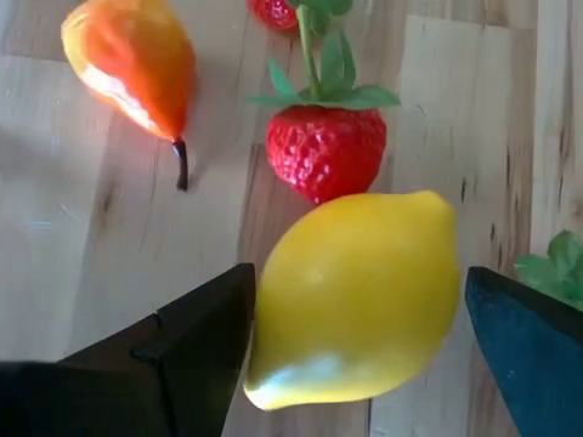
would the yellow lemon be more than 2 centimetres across Yes
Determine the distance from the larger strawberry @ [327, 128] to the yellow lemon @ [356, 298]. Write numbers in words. Four centimetres
